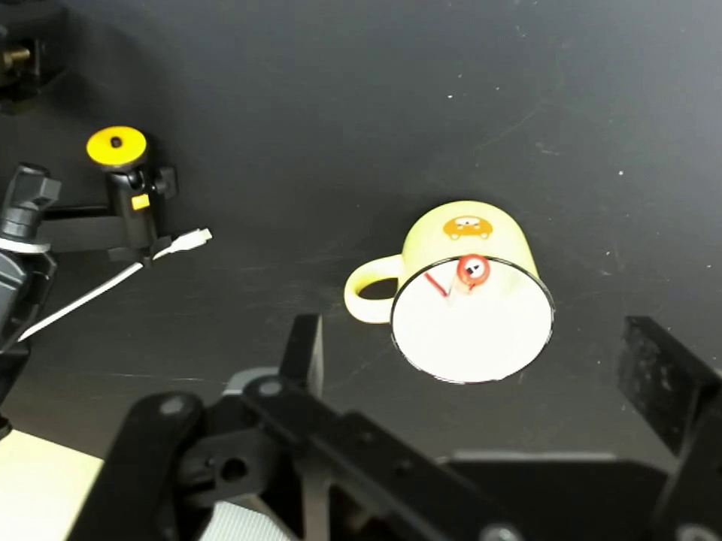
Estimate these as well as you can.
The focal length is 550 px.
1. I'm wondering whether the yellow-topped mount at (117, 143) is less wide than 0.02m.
No
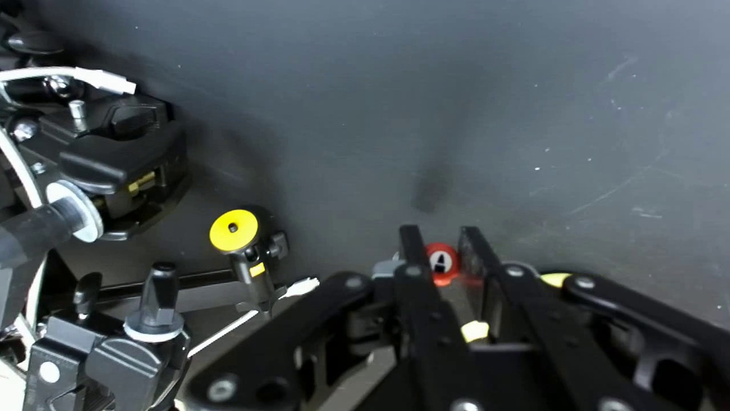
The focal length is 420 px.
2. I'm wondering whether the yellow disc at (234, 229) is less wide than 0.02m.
No
